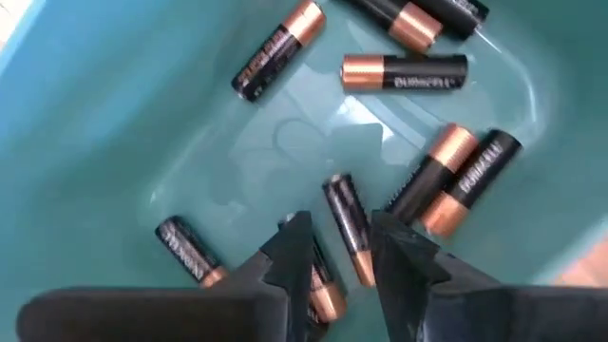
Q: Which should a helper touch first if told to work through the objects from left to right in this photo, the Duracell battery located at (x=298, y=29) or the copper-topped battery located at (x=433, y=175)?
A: the Duracell battery
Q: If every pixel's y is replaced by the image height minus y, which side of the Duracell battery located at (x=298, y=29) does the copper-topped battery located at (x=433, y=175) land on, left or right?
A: right
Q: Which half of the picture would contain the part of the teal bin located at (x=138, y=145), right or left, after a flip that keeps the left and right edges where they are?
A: left
